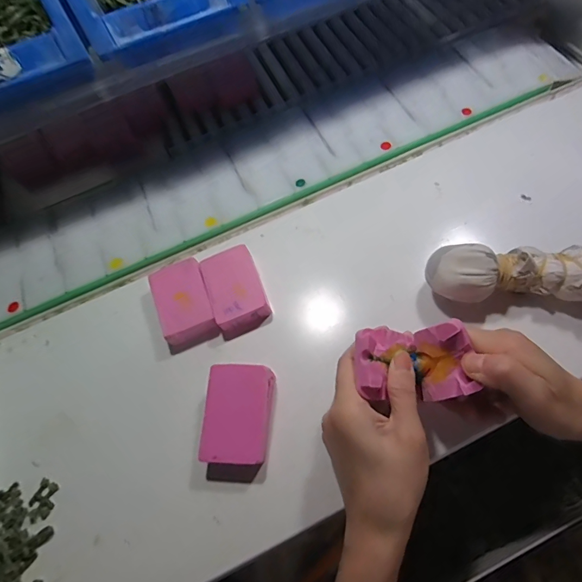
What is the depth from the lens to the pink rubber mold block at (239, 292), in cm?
35.1
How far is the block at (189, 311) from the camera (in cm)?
34.7
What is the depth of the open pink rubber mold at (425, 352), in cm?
26.2
